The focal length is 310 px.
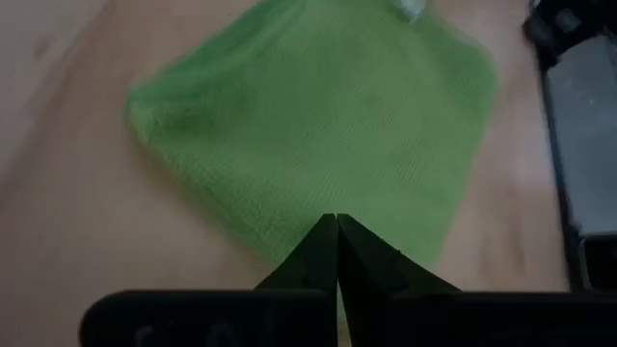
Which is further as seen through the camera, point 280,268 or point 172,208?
point 172,208

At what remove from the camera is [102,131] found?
0.373 feet

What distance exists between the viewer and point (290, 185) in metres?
0.14

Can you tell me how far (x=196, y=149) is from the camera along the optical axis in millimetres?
127

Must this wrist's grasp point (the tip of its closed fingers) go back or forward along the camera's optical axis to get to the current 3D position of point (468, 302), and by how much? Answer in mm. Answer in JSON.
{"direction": "back", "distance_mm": 75}

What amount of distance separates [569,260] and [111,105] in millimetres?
321

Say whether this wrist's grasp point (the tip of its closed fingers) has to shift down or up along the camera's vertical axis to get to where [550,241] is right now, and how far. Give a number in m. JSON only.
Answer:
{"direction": "down", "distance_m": 0.032}

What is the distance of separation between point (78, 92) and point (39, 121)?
0.055ft

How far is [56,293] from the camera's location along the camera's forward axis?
0.10 meters

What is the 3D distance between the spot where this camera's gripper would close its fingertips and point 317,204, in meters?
0.04

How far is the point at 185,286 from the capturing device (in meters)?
0.11

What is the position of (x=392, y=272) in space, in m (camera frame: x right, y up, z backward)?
(0.017, -0.020, -0.065)

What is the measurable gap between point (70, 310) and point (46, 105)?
70 millimetres

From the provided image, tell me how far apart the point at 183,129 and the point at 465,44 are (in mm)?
248

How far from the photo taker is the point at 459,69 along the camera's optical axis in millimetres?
247

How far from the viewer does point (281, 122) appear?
0.15m

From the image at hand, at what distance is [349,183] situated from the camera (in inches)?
6.34

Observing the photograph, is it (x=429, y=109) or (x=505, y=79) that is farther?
(x=505, y=79)

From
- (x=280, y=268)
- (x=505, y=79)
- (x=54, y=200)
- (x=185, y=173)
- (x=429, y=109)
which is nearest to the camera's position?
(x=280, y=268)

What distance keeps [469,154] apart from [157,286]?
209 mm

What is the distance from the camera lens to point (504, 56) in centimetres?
30.1

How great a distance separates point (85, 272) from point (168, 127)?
0.06m

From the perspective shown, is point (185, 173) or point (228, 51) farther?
point (228, 51)

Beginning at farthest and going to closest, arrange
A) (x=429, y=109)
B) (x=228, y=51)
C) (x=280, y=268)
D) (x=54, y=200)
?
(x=429, y=109) → (x=228, y=51) → (x=54, y=200) → (x=280, y=268)

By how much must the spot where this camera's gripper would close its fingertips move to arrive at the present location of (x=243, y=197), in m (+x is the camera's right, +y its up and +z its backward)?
(-0.038, 0.010, -0.021)

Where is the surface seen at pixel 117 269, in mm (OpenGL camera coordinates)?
(-65, -31, -104)

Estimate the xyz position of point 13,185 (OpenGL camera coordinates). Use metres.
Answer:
(-0.094, -0.003, -0.097)
